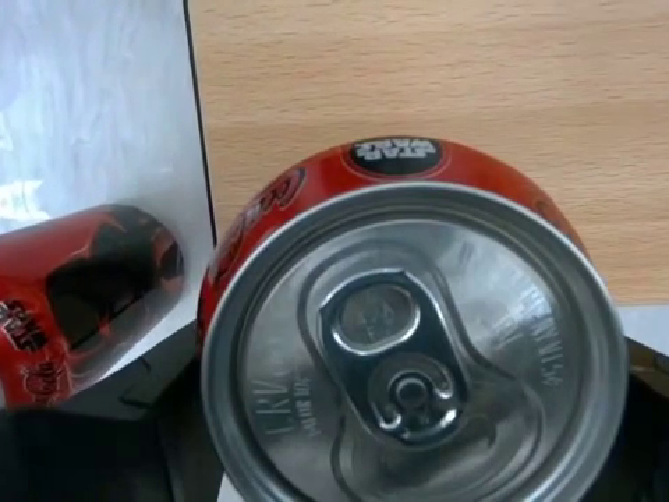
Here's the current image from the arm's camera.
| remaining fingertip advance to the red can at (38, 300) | 2.9 cm |
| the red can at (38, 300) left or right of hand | Left |
